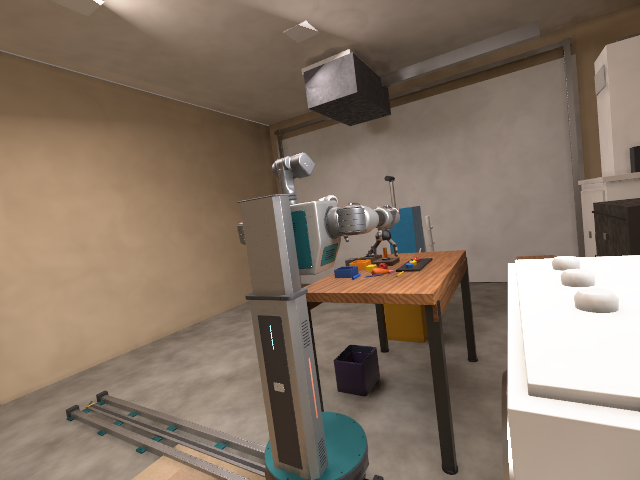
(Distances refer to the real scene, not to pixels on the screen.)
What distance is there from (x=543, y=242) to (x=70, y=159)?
5425 mm

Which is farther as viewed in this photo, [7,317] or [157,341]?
[157,341]

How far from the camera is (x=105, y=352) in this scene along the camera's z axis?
3362 millimetres

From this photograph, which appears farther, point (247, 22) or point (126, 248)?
point (126, 248)

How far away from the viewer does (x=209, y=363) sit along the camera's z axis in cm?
296.1

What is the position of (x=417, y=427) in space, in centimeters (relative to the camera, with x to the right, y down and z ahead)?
(52.8, 101.6, 175.0)

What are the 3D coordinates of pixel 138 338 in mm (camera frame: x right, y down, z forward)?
(-2060, 1118, 3663)

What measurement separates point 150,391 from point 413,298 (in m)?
2.314

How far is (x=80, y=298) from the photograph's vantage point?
320.7 cm

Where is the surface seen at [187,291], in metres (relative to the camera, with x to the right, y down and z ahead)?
(-1.746, 0.679, 4.255)

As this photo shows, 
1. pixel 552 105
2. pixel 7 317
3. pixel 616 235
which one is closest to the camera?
pixel 616 235

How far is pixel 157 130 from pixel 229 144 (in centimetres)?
122.1

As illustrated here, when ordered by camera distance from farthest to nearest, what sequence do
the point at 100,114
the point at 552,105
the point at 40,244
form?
the point at 552,105, the point at 100,114, the point at 40,244

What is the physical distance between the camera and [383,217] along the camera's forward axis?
4.723 ft

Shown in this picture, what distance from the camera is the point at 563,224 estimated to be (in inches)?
154.60

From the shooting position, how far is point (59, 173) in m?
3.136

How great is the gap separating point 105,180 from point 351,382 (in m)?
3.277

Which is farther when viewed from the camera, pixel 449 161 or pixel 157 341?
pixel 449 161

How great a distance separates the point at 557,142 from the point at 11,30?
5.488 metres

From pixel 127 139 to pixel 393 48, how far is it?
323.5 cm

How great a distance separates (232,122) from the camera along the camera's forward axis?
5204mm

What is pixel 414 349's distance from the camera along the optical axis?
2.699 metres

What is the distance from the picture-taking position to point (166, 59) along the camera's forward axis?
3311 millimetres
